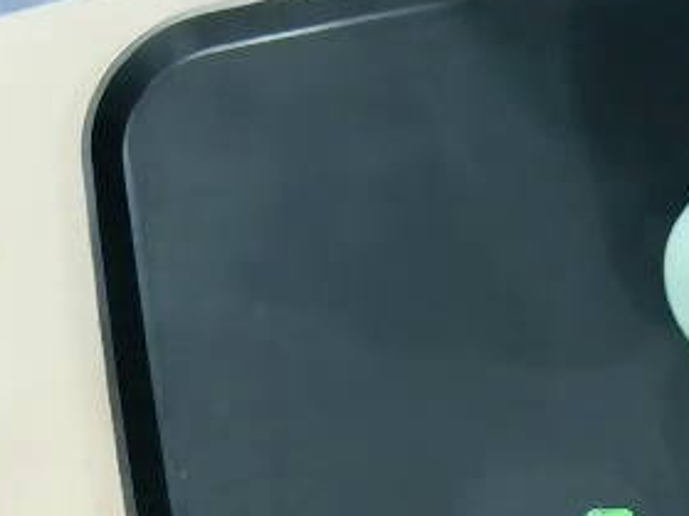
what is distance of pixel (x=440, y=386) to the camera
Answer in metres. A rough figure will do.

0.32

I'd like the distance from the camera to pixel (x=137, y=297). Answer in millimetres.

341

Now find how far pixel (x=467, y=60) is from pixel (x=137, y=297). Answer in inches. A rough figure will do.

7

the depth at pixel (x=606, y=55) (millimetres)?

365

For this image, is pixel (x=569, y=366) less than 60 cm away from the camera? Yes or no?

yes

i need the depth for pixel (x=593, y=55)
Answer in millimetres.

366

